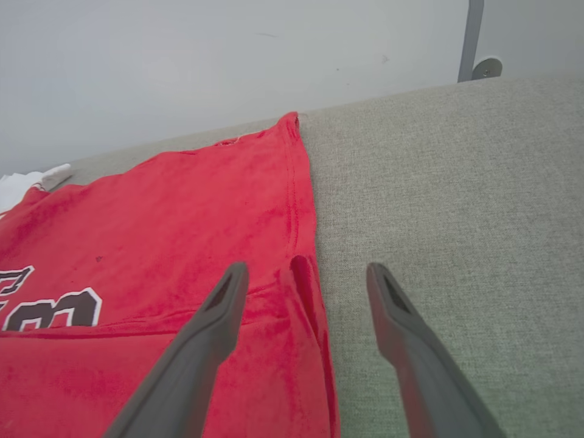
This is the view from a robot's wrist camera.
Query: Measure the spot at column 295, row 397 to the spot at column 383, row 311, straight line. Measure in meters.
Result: approx 0.078 metres
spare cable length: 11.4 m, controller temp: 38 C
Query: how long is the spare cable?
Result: The spare cable is 11.4 m long.
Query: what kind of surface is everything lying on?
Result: It's a flat grey surface with a fabric-like texture.
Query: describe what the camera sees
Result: Two dark gripper fingers point toward a red cloth with black and white markings, lying on a grey surface with a pale panel behind it.
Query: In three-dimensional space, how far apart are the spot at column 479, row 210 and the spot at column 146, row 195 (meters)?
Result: It's about 0.252 metres.
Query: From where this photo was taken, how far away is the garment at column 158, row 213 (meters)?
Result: Roughly 0.239 metres.
